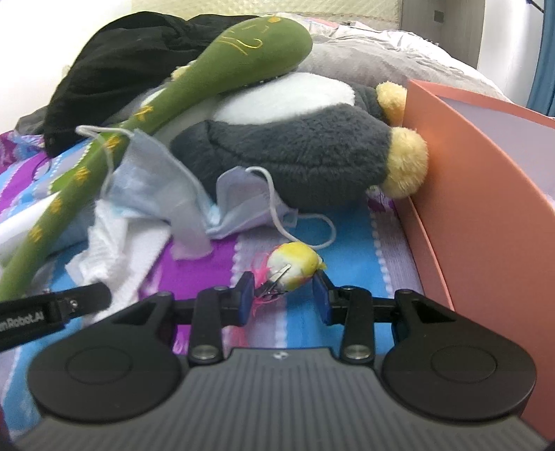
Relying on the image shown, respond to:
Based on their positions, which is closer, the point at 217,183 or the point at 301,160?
the point at 301,160

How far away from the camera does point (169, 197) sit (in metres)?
0.200

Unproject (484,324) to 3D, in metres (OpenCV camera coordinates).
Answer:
(0.106, 0.053, 0.095)

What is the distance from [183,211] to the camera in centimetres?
20.1

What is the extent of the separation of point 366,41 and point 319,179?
777 millimetres

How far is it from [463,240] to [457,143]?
0.059 metres

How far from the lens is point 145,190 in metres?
0.196

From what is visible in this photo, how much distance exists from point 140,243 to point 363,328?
0.624ft

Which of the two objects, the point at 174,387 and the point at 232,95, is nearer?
the point at 174,387

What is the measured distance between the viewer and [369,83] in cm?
40.6

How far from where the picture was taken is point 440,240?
150 mm

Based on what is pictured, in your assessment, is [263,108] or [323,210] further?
[323,210]

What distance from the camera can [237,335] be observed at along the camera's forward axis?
0.516ft

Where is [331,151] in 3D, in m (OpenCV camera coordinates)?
(0.035, -0.048, 0.161)

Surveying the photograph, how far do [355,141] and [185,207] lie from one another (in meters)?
0.138

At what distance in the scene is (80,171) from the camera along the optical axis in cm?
17.3

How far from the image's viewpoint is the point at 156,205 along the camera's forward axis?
202 millimetres
